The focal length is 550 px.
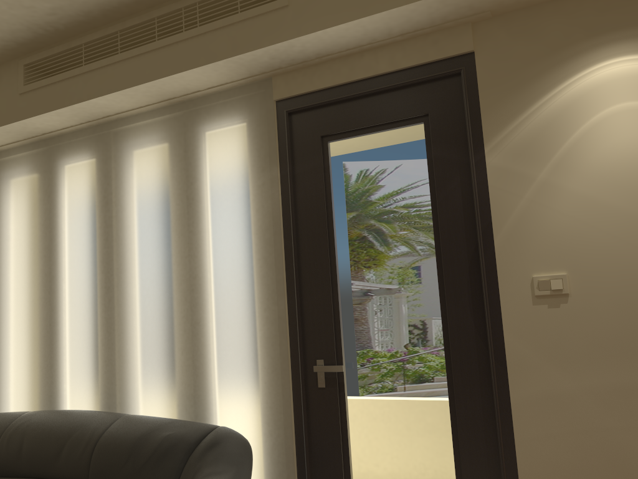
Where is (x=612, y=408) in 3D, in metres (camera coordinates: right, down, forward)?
(1.11, 0.64, 2.09)

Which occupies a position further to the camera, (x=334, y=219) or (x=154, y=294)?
(x=154, y=294)

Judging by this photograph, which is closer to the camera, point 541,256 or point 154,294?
point 541,256

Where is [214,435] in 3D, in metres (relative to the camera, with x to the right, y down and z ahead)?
(-0.48, 0.90, 2.54)

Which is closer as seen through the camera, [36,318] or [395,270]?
[395,270]

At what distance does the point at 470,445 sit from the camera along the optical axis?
7.64 ft

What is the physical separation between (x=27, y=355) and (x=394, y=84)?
279 cm

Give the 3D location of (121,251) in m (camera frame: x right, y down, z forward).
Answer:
(-1.15, 0.07, 3.22)

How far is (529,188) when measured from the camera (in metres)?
2.29

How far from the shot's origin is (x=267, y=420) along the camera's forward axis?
271 cm

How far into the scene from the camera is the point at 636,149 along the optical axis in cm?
213

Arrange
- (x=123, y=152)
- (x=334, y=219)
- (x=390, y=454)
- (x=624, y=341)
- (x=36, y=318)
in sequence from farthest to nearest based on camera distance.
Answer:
(x=36, y=318) > (x=123, y=152) > (x=334, y=219) > (x=390, y=454) > (x=624, y=341)

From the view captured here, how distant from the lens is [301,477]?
2.63 m

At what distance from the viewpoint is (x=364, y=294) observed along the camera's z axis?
8.61ft

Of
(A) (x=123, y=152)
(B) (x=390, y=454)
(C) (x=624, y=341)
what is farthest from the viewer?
(A) (x=123, y=152)

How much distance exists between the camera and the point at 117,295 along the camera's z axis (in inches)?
126

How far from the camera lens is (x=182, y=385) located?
2952 millimetres

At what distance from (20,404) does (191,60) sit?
7.92 feet

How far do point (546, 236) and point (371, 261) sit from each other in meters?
0.79

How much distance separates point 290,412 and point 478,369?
918mm

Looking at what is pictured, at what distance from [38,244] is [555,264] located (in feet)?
9.98

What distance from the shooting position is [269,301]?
9.06 ft

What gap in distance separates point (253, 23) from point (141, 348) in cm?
183
